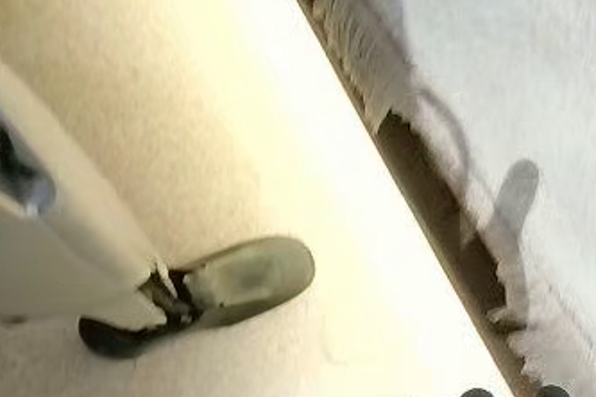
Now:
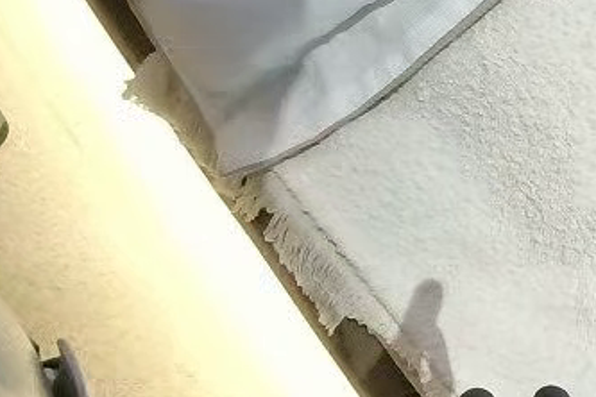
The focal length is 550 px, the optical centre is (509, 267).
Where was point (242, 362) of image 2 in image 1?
[304, 168]
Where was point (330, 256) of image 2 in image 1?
[380, 35]
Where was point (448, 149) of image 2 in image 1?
out of view
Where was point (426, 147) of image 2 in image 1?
out of view
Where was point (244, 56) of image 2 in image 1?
out of view
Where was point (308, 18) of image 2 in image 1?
out of view
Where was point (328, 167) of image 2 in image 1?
out of view
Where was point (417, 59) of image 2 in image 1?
out of view
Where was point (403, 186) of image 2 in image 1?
out of view
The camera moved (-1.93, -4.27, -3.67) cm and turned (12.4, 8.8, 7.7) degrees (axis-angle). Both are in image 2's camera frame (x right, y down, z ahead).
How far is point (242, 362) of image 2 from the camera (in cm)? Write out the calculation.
Match in image 1: (304, 168)
Lens distortion: small
Without the rotation = (304, 168) rotated by (-12.4, -8.8, -7.7) degrees = (200, 321)
Parallax in x = 200 - 242 = -42 px
Pixels from centre = 200 - 509 = -309 px
Depth = (focal length · move right - pixels from centre · move ahead) / parallax = (550 · (-1.93) - (-309) · (-3.67)) / (-42) = (-1061.5 - 1134.03) / (-42) = -2195.53 / (-42) = 52.3 cm
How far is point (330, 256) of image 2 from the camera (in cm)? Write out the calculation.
Match in image 1: (380, 35)
Lens distortion: small
Without the rotation = (380, 35) rotated by (-12.4, -8.8, -7.7) degrees = (276, 181)
Parallax in y = 181 - 256 = -75 px
Pixels from centre = 181 - 267 = -86 px
Depth = (focal length · move down - pixels from centre · move ahead) / parallax = (550 · (-4.27) - (-86) · (-3.67)) / (-75) = (-2348.5 - 315.62) / (-75) = -2664.12 / (-75) = 35.5 cm
